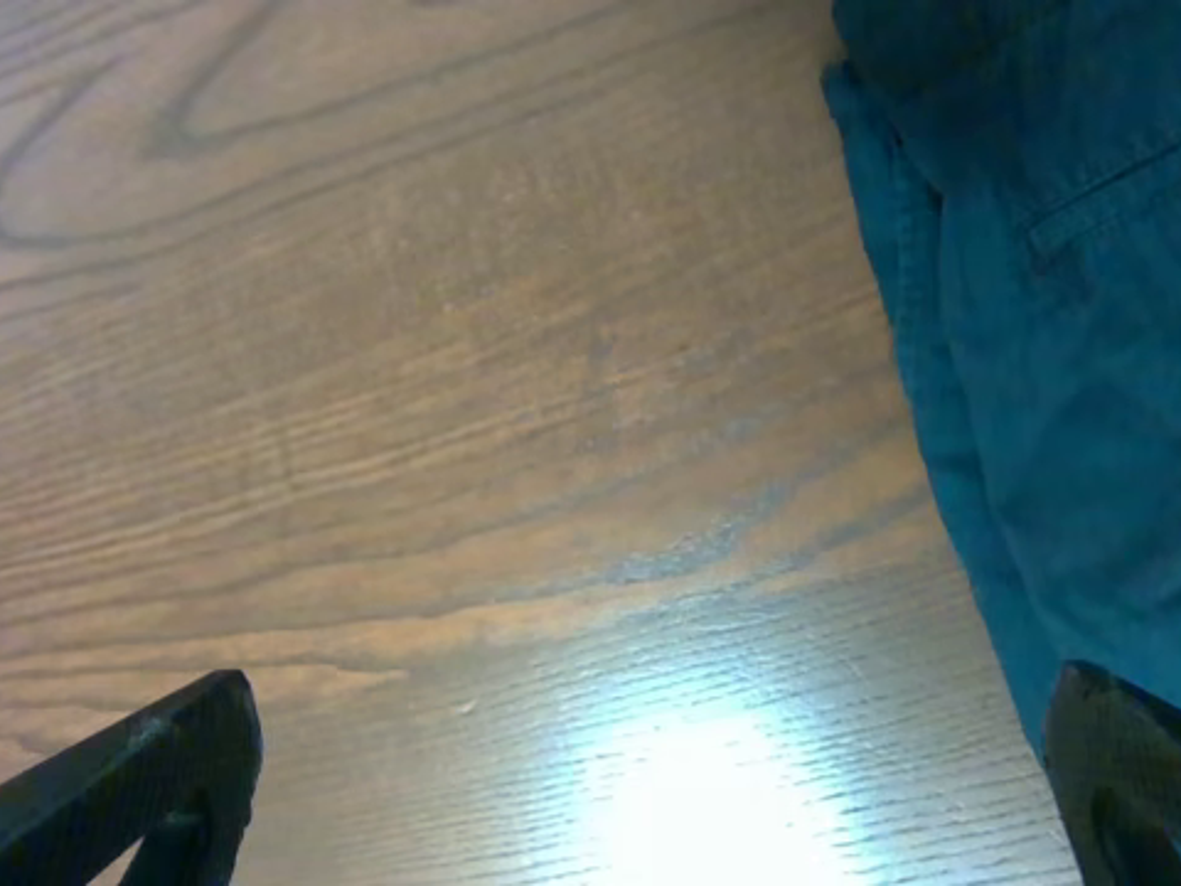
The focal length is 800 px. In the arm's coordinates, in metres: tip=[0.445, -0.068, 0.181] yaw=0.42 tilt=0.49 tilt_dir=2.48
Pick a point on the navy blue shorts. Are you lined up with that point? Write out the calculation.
Navy blue shorts: pixel (1147, 163)
Going straight down, the gripper lands at: (780, 542)
Error right in the picture ~ 0.108 m
Error up in the picture ~ 0.116 m
Picture right, in the arm's axes = (cos(yaw), sin(yaw)) = (cos(0.42), sin(0.42)) = (0.913, 0.408)
Picture up, in the arm's axes = (-sin(yaw), cos(yaw)) = (-0.408, 0.913)
Move = error right * picture right + error up * picture up = 0.108 * (0.913, 0.408) + 0.116 * (-0.408, 0.913) = (0.051, 0.150) m
New position = tip + move = (0.445, -0.068) + (0.051, 0.150) = (0.496, 0.082) m
Length of the move = sqrt(0.051**2 + 0.150**2) = 0.158 m
Lined up (within 0.02 m)? 0.158 >= 0.02, so no
